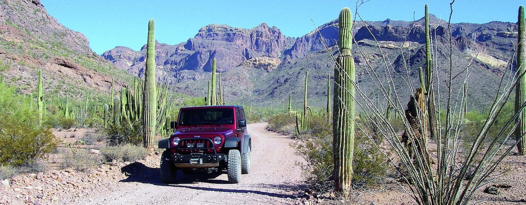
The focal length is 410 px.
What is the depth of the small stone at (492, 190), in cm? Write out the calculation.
Opposite edges: (483, 189), (500, 192)
Real span ≈ 30.1 cm
Span in pixels = sqrt((500 - 483)^2 + (192 - 189)^2) = 17 px
Depth = focal length * real span / span in pixels = 410 * 30.1 / 17 = 725.9 cm
